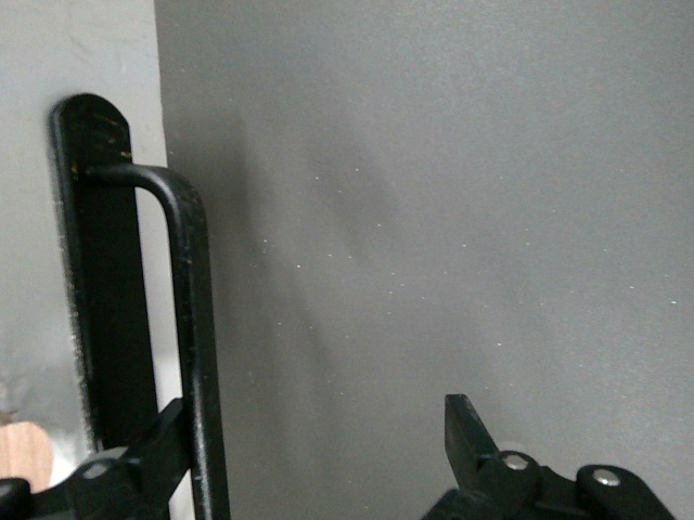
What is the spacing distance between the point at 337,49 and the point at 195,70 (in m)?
0.10

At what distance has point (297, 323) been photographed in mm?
293

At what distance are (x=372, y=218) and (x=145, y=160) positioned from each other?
141 mm

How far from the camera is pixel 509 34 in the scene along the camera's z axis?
23.7 centimetres

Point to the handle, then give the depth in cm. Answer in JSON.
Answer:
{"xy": [190, 325], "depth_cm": 13.0}

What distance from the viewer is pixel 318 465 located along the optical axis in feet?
1.01

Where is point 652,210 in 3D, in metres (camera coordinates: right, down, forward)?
(0.171, -0.031, 0.236)

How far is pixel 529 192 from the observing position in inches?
9.77

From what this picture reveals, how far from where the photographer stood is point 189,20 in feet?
0.90

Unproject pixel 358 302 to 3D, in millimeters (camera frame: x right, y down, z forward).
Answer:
(5, 25, 282)

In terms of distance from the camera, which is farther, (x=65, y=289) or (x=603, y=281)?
(x=603, y=281)

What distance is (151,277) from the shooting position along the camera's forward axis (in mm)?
168

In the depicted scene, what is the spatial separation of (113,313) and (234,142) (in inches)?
6.42

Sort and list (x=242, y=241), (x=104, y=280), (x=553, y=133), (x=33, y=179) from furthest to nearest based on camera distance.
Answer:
(x=242, y=241), (x=553, y=133), (x=104, y=280), (x=33, y=179)

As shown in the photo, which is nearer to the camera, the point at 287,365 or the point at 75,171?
the point at 75,171

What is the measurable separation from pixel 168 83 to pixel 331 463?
0.957ft

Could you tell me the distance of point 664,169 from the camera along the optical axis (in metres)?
0.23

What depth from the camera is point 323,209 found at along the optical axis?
0.28 m
